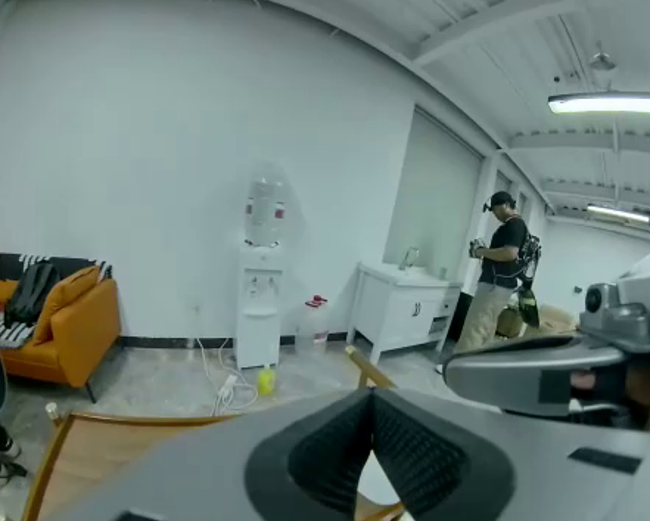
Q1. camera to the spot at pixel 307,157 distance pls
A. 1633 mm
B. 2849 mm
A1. A. 1633 mm

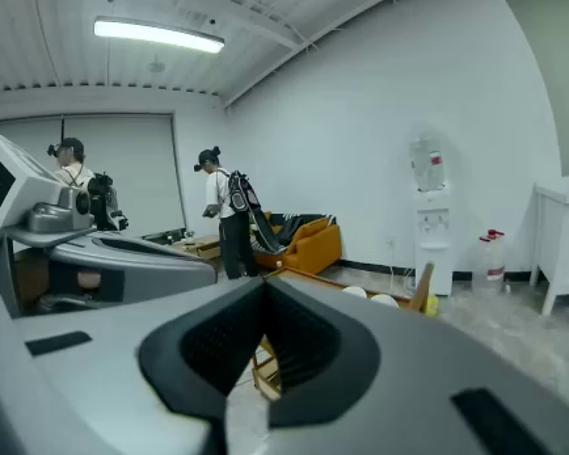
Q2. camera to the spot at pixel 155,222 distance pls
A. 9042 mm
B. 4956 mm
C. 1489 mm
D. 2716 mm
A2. D. 2716 mm

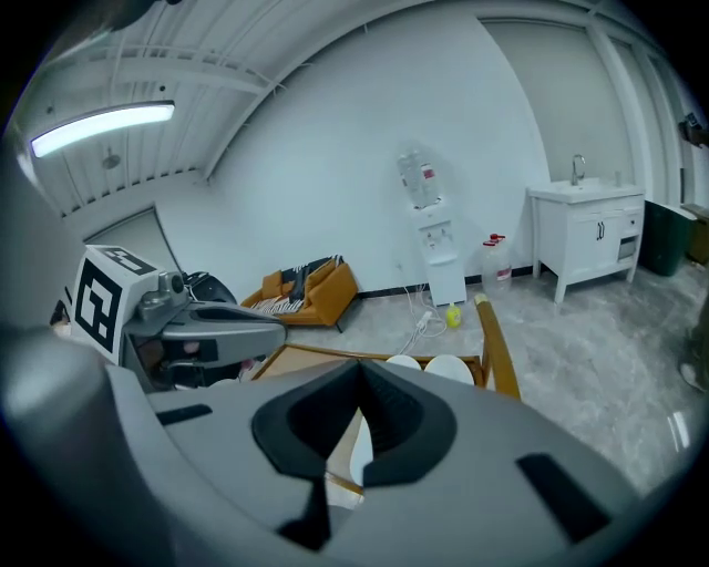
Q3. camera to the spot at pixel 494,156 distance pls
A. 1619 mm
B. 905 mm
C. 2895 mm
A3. B. 905 mm

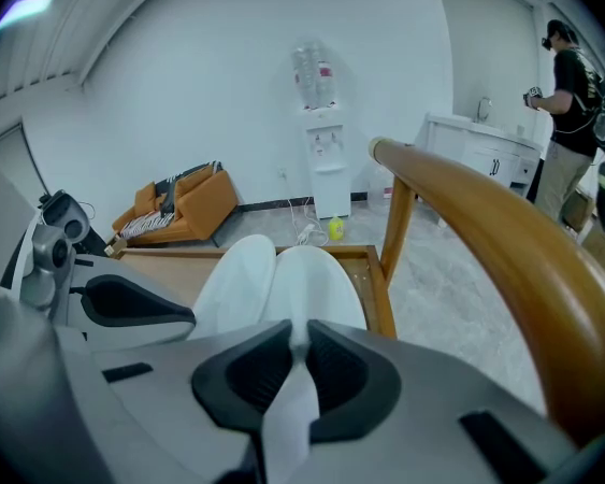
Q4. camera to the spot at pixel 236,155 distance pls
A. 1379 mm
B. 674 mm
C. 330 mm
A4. A. 1379 mm

